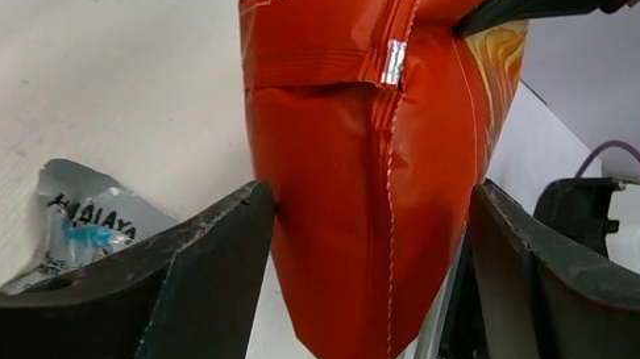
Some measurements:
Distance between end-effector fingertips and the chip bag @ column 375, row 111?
That's about 1.0 inches.
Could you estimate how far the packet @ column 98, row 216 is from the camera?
12.0 inches, roughly.
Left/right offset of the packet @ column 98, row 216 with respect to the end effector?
About 6.6 inches left.
